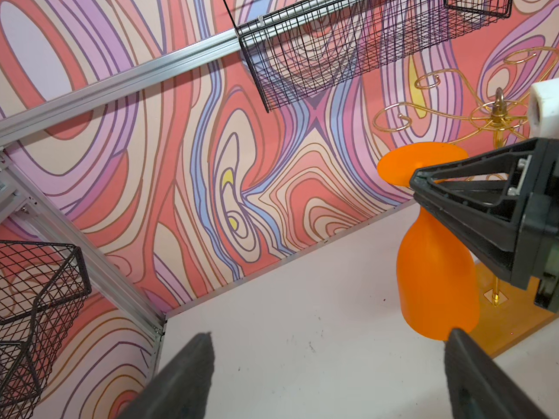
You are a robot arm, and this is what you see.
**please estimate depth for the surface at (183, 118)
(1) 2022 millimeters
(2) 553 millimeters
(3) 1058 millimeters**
2

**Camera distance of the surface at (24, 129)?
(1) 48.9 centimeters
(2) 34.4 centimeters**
1

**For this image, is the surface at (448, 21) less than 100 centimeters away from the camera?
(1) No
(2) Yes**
2

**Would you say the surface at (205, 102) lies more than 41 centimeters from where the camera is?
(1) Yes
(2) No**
1

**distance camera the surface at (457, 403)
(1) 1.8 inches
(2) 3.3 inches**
2

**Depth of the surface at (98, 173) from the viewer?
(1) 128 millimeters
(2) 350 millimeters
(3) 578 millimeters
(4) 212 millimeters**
3

